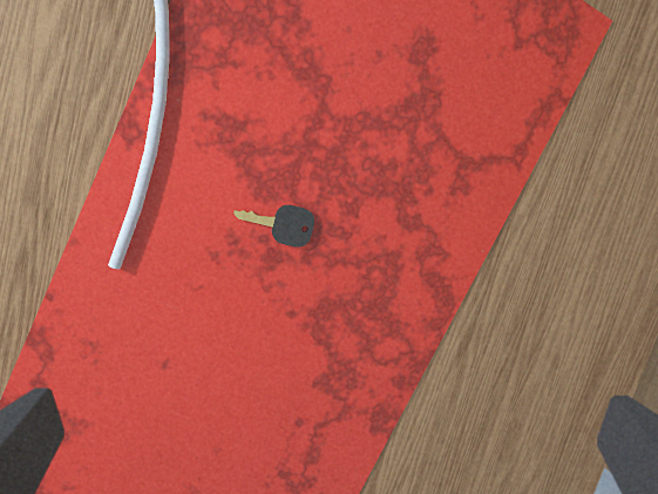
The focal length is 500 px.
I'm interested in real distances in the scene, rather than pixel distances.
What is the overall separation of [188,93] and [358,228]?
120 millimetres

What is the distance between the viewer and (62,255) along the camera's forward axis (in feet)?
0.875

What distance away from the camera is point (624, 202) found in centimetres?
33.3

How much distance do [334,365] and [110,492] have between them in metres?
0.156

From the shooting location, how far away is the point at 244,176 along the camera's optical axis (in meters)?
0.278

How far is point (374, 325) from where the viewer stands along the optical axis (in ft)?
1.029

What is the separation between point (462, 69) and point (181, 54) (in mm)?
156

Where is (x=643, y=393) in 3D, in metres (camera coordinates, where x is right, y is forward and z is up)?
(0.376, 0.617, -0.176)

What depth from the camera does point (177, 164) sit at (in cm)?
26.9

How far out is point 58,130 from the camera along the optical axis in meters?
0.255

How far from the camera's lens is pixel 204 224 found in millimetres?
279

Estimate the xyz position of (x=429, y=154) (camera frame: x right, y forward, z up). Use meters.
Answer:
(0.059, 0.297, 0.054)

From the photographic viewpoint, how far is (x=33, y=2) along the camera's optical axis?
24.0 centimetres

